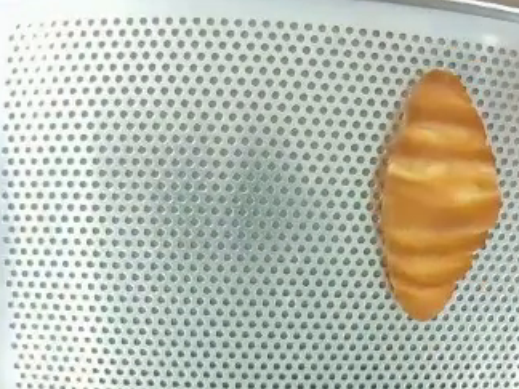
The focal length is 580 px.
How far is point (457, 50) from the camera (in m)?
0.333
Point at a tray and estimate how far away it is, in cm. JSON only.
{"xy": [170, 204], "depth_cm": 33.4}
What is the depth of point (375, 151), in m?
0.343
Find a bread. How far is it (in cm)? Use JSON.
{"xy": [438, 192], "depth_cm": 30.7}
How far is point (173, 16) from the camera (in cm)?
30.7
